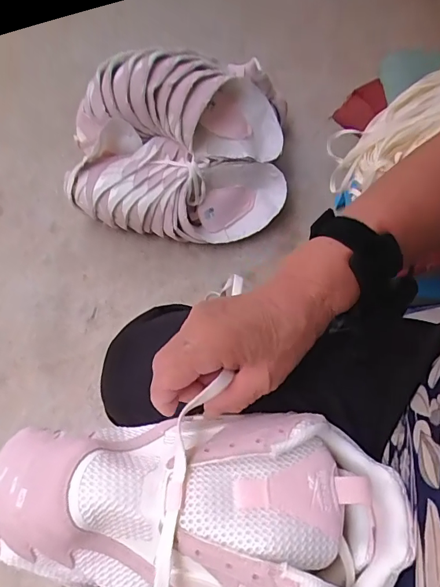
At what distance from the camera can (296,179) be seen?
935mm

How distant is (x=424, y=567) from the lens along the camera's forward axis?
0.809ft

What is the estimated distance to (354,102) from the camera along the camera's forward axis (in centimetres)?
75.1

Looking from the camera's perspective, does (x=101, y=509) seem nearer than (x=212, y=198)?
Yes

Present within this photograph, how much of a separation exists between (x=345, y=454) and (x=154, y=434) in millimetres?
131

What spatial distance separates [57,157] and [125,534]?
2.864 ft

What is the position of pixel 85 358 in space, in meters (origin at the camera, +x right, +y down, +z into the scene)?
(-0.243, 0.117, 0.785)

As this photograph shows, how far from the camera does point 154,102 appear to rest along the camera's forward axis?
0.776 m

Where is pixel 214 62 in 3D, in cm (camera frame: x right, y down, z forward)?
(-1.1, -44.3, 83.2)

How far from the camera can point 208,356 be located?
0.831 feet

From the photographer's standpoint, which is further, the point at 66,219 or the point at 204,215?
the point at 66,219

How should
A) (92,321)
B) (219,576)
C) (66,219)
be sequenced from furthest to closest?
(66,219), (92,321), (219,576)

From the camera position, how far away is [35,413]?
2.429ft

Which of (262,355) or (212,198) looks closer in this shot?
(262,355)

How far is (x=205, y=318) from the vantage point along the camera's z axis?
0.264m

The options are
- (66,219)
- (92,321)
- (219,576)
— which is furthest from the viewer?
(66,219)

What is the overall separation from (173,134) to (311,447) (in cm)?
67.9

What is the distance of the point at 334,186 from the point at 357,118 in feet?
0.565

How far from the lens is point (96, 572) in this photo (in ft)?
0.864

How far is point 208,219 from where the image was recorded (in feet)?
2.865

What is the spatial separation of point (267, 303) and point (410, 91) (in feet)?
1.678

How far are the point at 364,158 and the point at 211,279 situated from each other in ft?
1.228

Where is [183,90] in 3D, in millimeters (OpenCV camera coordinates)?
(-64, -356, 757)
